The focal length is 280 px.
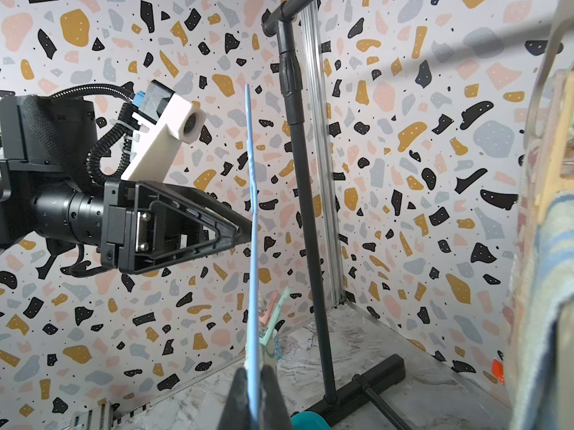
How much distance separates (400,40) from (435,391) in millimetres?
674

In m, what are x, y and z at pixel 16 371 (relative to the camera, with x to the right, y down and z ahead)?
(-0.608, 0.329, 0.558)

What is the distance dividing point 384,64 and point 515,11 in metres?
0.222

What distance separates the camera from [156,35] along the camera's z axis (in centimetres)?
61.5

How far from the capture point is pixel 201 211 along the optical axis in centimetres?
21.0

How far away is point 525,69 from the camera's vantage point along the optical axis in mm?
460

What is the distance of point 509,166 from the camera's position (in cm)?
50.7

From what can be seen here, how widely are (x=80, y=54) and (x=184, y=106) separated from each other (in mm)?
521

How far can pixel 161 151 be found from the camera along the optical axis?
0.806 feet

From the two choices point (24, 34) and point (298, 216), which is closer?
point (24, 34)

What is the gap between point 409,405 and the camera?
0.602m

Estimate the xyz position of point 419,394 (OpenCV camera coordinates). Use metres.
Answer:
(0.270, 0.352, 0.621)

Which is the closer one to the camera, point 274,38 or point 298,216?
point 274,38

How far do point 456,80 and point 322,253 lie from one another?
552 millimetres

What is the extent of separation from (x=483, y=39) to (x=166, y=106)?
51.3 centimetres

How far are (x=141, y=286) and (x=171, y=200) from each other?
0.567m

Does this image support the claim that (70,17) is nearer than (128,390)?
Yes

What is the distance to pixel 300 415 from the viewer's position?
1.590 ft

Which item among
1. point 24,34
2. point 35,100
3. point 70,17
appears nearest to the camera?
point 35,100

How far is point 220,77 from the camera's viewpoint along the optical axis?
697 millimetres

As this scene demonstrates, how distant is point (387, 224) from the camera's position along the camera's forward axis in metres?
0.744

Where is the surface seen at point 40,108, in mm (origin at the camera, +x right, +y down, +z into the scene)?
(-204, -82, 211)

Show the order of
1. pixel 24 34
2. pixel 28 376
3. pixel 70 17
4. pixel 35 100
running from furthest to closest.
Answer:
pixel 28 376 → pixel 70 17 → pixel 24 34 → pixel 35 100
